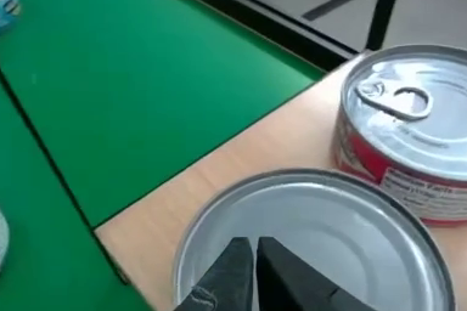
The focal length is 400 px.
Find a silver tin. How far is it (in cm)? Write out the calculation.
Pixel: (353, 233)
Endpoints: (189, 229), (442, 259)
Size in pixels = √((442 - 189)² + (259 - 229)²) = 255 px
Actual size ≈ 8.3 cm
Depth = focal length × actual size / size in pixels = 400 × 8.3 / 255 = 13.0 cm
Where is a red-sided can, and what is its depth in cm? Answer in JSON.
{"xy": [448, 125], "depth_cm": 16.0}
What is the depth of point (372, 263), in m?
0.128
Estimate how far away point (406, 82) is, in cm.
17.8
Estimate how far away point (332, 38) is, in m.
0.305
